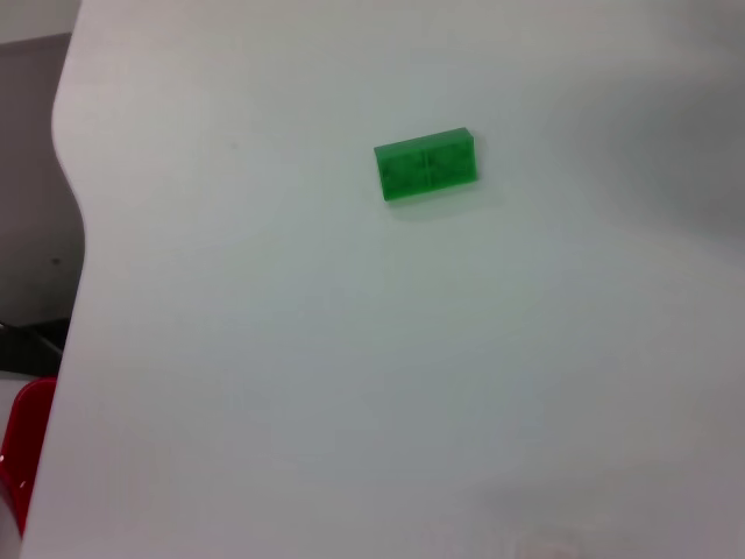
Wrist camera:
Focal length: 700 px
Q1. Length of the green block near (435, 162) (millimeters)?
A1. 31 millimeters

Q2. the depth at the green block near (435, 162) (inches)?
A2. 8.9 inches

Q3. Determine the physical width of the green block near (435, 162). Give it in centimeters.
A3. 1.7 centimeters

